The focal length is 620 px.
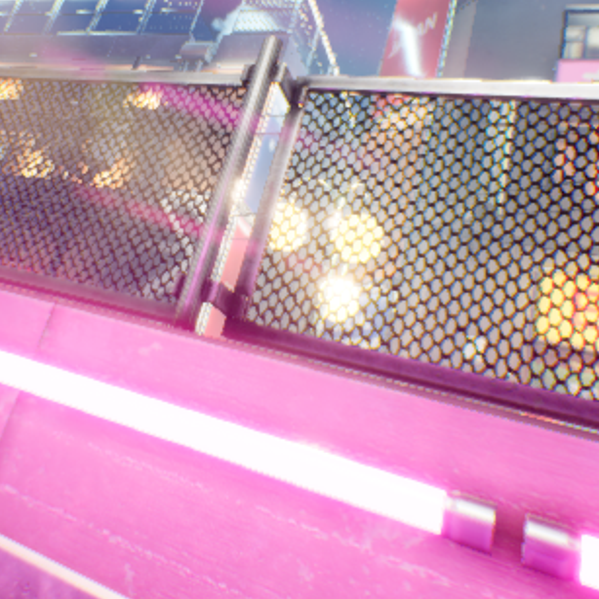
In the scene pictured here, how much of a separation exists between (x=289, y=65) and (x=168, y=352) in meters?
18.8

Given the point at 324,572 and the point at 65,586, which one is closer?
the point at 65,586

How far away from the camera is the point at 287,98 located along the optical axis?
2541mm

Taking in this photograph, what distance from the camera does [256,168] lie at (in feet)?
58.7

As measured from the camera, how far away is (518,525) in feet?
5.04

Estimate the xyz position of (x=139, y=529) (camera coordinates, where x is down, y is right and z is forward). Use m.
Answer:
(0.58, -0.43, 1.72)

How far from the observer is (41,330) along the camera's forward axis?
1976 mm

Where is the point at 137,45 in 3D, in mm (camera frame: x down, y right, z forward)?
(-8968, -5719, 20256)

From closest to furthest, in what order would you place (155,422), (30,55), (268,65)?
1. (155,422)
2. (268,65)
3. (30,55)

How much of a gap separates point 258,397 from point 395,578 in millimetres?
501

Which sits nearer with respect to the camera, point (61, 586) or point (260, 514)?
point (61, 586)

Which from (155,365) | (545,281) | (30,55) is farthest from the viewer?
(30,55)

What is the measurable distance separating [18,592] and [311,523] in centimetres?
67

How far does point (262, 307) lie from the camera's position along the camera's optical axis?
20.2 m

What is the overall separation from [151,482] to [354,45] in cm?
4101

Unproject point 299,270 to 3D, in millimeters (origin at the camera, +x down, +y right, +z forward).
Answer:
(-1085, -118, 20213)

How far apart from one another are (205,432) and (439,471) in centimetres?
54

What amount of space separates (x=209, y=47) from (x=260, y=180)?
486 centimetres

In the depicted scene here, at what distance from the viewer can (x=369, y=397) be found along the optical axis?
5.51 feet

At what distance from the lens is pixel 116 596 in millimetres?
1246

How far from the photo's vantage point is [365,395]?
5.53ft

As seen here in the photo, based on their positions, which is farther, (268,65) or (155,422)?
(268,65)

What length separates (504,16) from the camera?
14.0m
